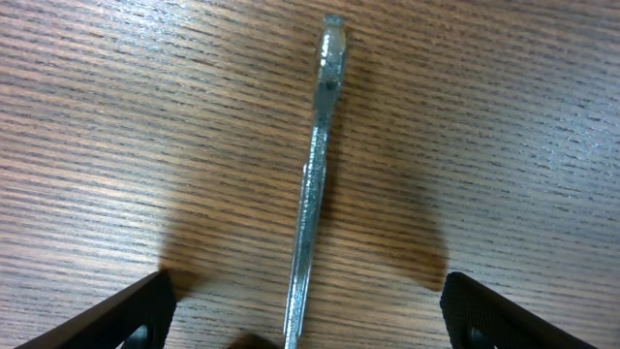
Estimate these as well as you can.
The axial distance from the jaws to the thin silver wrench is 0.8 centimeters.
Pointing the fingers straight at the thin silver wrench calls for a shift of 0.6 centimeters right and 6.7 centimeters up.
